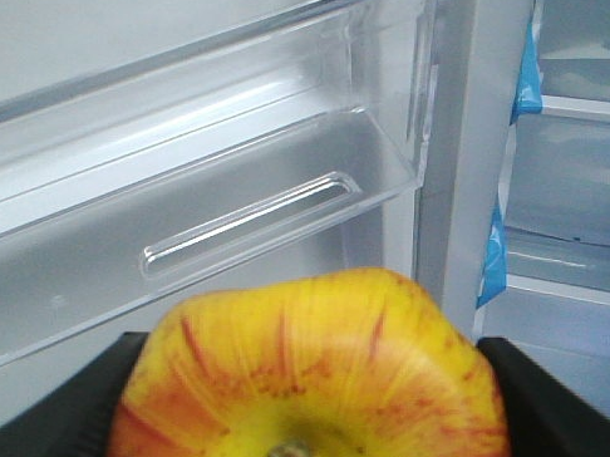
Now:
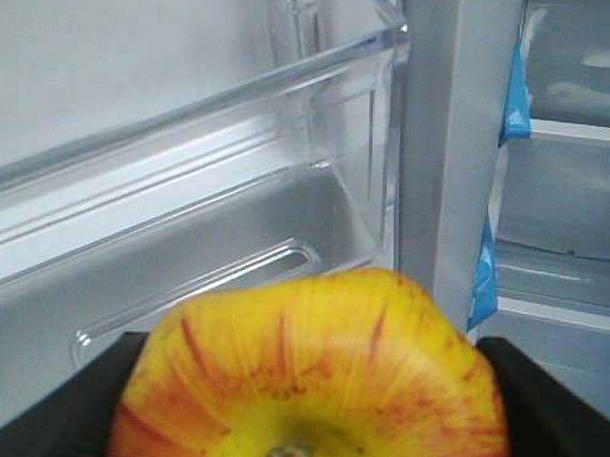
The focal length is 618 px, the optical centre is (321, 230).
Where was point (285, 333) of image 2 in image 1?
moved
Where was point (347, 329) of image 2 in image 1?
moved
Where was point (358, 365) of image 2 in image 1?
moved
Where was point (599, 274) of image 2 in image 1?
[604, 260]
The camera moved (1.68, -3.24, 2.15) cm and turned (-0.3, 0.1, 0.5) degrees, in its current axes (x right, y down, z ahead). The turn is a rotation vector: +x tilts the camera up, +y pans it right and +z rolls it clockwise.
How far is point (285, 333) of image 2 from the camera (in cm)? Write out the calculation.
Same point in image 1: it moved, so can't triangulate
Depth by eye ≈ 8.6 cm
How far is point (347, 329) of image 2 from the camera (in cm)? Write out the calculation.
Same point in image 1: it moved, so can't triangulate
Depth by eye ≈ 8.7 cm
